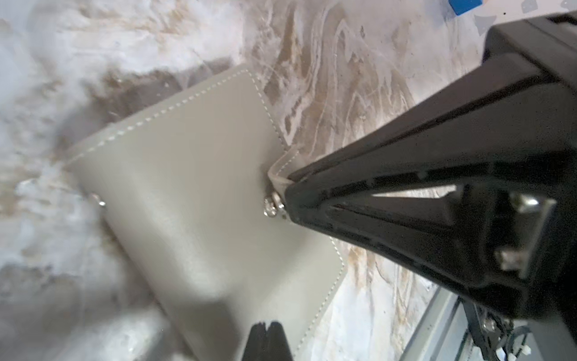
point [14, 164] depth ... 7.9 cm
point [539, 161] depth ... 7.4 cm
point [105, 13] depth ... 10.1 cm
